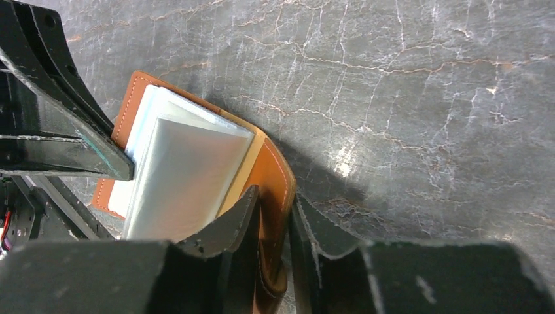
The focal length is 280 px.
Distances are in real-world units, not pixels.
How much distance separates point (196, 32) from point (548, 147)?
22.3cm

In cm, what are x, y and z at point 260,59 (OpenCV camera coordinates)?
(-1.0, -6.4, 18.4)

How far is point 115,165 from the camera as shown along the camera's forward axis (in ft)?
0.584

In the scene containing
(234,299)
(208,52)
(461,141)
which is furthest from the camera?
(208,52)

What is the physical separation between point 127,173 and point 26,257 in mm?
162

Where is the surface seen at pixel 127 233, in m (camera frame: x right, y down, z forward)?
(-0.087, 0.045, 0.166)

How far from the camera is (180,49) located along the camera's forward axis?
23.1cm

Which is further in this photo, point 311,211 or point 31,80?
point 31,80

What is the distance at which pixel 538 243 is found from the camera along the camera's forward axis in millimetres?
104

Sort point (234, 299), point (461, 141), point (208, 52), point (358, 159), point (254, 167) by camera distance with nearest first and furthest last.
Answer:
point (234, 299), point (461, 141), point (358, 159), point (254, 167), point (208, 52)

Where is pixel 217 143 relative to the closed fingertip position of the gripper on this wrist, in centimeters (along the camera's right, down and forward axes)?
(-3.3, -2.6, 1.6)

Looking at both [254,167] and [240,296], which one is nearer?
[240,296]

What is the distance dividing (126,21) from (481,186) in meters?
0.326

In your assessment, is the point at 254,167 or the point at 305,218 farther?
the point at 254,167

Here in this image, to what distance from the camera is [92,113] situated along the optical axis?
18.3 centimetres

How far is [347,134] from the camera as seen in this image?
148 mm

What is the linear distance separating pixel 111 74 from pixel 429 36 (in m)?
0.290

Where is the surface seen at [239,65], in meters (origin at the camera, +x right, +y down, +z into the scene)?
(-0.025, -0.063, 0.194)

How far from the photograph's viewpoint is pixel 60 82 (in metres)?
0.177

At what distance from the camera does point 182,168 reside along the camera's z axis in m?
0.164

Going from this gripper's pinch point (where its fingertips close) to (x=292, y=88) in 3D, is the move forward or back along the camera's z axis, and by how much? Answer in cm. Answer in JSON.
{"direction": "forward", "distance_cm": 1.9}

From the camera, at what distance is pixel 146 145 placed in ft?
0.560

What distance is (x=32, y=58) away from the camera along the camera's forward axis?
0.164 meters

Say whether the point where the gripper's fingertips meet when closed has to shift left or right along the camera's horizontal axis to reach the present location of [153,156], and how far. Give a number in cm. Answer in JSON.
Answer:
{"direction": "left", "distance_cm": 6.7}

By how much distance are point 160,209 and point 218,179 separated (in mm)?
38

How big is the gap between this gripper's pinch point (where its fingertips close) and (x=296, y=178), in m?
0.018
